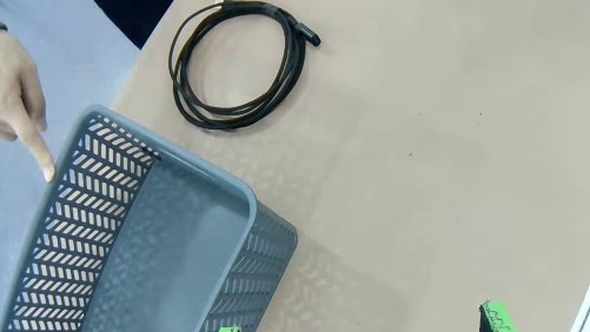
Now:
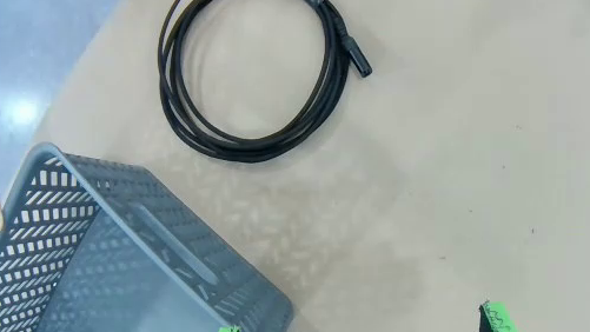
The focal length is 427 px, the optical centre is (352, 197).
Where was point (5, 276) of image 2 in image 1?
[52, 237]
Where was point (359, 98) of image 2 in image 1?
[317, 63]
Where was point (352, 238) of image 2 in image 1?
[332, 160]
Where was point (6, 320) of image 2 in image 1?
[50, 298]
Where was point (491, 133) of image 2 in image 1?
[424, 61]
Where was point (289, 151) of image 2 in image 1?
[273, 112]
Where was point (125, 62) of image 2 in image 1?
[146, 87]
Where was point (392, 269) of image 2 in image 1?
[371, 177]
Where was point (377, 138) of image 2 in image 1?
[336, 85]
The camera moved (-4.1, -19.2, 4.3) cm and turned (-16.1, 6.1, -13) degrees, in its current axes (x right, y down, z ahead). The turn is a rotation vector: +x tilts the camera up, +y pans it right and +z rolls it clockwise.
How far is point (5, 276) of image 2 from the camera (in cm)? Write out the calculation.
Match in image 1: (52, 237)
Lens distortion: too large to triangulate
Depth ≈ 26.9 cm
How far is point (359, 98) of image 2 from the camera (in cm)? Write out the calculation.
Match in image 1: (317, 63)
Lens distortion: small
Without the rotation = (317, 63) rotated by (16.1, -6.1, 13) degrees = (313, -99)
Disparity in y = -99 - 98 = -197 px
Pixels from centre = -99 - 197 = -296 px
Depth = (focal length × move down - pixels from centre × move ahead) / disparity = (427 × (-19.2) - (-296) × 4.3) / (-197) = (-8198.4 - (-1272.8)) / (-197) = -6925.6 / (-197) = 35.2 cm
